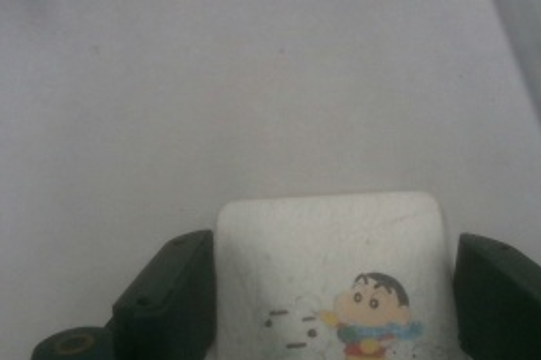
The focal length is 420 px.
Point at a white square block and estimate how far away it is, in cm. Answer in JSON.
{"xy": [340, 359], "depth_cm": 8.3}
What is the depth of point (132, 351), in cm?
6.4
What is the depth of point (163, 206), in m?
0.117
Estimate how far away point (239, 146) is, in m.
0.121
